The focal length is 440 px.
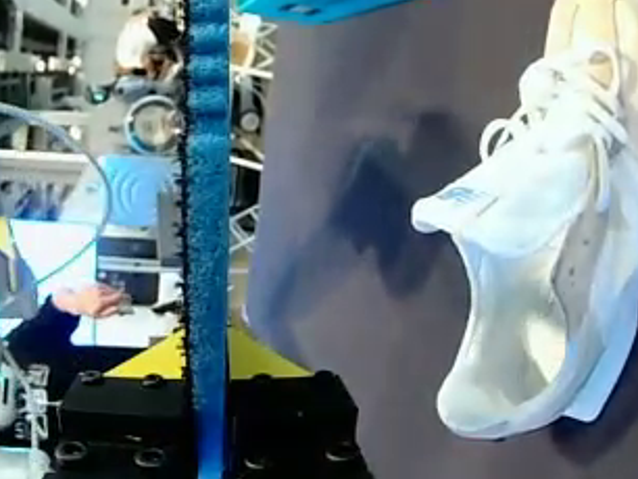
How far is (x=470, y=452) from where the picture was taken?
1.184 ft

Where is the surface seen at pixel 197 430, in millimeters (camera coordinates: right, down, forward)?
(-22, 40, 82)

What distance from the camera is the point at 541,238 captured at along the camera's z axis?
0.162 m

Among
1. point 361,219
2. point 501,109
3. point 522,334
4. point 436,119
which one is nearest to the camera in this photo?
point 522,334

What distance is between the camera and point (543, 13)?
0.285 meters

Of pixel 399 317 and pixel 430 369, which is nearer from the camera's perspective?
pixel 430 369

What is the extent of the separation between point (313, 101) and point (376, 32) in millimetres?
209

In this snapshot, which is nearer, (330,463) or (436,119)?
(330,463)

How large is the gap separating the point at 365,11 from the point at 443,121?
0.223 metres

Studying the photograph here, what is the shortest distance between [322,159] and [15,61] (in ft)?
26.638

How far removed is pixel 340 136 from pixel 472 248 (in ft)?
1.340

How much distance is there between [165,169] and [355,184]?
2.859 metres

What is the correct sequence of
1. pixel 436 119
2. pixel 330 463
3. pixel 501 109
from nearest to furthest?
pixel 330 463
pixel 501 109
pixel 436 119

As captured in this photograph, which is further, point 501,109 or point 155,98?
point 155,98

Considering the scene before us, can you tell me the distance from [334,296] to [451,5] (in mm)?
413

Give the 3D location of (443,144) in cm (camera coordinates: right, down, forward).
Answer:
(12.6, -8.9, 42.0)

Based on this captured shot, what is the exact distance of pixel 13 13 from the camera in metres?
5.738

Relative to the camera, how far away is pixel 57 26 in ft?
20.428

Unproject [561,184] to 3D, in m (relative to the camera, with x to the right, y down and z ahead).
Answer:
(0.110, -0.019, 0.174)

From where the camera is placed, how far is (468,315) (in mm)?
386

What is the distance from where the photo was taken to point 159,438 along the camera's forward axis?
75mm

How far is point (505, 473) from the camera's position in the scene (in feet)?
1.037

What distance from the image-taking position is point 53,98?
21.001ft
